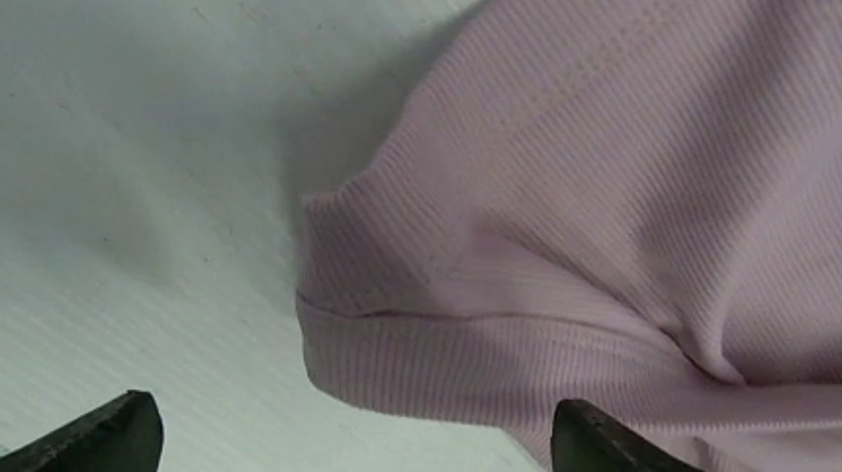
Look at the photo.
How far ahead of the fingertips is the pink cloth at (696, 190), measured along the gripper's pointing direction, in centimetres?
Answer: ~4.8 cm
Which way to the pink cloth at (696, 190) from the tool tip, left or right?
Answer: right
